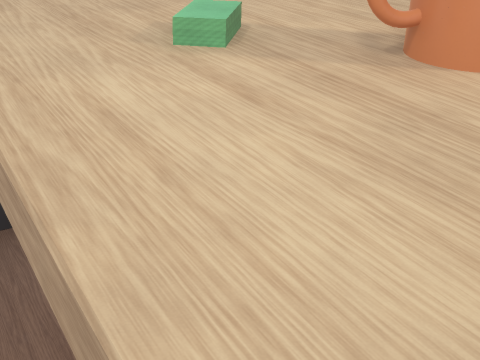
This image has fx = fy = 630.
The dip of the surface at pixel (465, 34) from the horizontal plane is 90 deg.
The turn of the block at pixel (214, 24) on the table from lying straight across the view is 81 deg.
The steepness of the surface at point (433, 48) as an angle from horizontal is 90 deg.
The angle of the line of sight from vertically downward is 64 deg.
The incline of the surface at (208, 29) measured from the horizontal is 90 deg.
